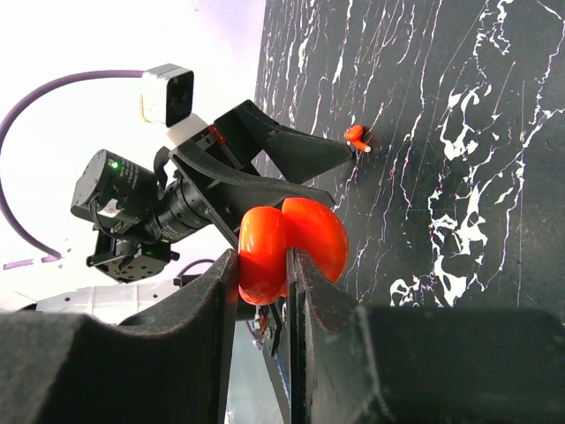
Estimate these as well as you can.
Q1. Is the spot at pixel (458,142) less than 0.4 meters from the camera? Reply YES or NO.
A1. YES

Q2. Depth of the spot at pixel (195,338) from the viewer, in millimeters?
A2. 64 millimeters

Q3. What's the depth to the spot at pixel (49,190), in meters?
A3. 0.727 meters

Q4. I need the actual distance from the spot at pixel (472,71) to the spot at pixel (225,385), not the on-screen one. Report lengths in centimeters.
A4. 20.6 centimeters

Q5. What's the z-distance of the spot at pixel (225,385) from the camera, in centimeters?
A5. 10.4 centimeters

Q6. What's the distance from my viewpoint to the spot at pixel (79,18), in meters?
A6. 0.610 meters

